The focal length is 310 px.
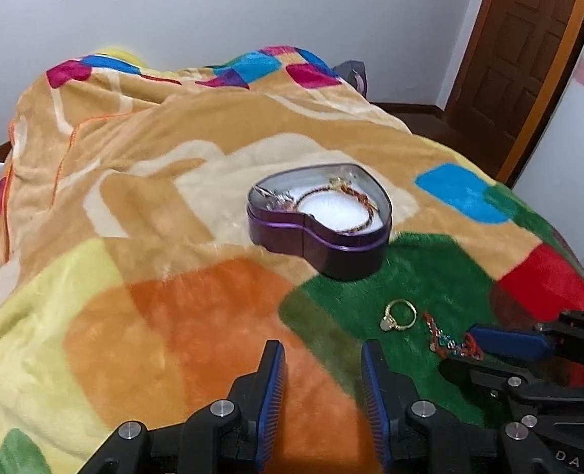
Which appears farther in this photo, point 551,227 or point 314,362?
point 551,227

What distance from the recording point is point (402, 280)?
0.199 metres

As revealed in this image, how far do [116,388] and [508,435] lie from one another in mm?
138

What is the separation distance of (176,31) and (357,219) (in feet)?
4.593

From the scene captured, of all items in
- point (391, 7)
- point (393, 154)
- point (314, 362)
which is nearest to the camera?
point (314, 362)

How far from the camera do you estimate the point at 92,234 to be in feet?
0.676

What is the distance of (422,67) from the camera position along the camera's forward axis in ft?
5.768

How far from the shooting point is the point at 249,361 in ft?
0.427

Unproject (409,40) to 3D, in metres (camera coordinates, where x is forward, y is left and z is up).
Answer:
(1.561, -0.674, 1.244)

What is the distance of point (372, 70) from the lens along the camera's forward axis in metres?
1.667

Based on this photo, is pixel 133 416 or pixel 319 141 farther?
pixel 319 141

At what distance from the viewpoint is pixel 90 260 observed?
157mm

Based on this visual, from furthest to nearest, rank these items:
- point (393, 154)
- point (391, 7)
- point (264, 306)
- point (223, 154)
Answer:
point (391, 7) → point (393, 154) → point (223, 154) → point (264, 306)

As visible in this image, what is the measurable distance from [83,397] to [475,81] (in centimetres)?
230.9

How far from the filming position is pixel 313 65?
28.01 inches

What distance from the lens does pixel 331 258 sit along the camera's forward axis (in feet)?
0.631

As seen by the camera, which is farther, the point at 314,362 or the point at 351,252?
the point at 351,252

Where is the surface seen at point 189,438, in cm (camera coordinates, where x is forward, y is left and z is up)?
(6.3, 2.7, -4.9)

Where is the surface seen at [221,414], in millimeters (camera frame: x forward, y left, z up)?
(73, 20, -47)

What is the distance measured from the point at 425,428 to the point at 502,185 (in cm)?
37.9

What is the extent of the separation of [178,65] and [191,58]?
65 millimetres

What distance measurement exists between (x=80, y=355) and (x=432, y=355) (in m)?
0.184

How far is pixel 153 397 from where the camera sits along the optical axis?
0.347 feet
